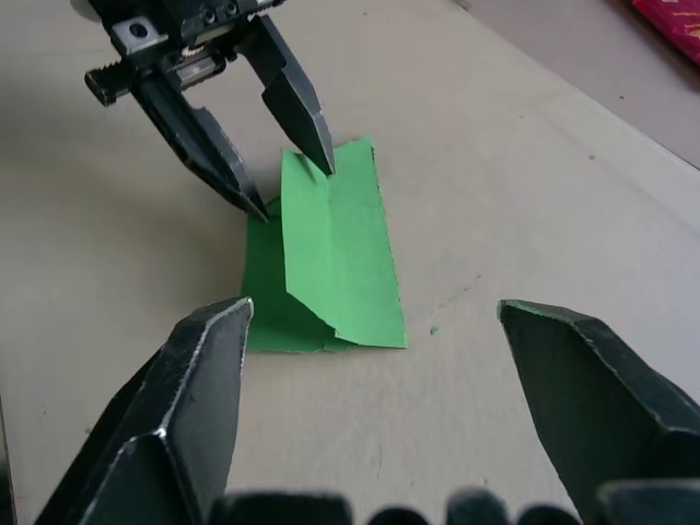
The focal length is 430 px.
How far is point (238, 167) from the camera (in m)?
0.17
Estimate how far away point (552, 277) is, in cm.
20.3
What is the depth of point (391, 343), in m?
0.18
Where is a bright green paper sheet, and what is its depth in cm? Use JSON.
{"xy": [319, 281], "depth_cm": 18.0}
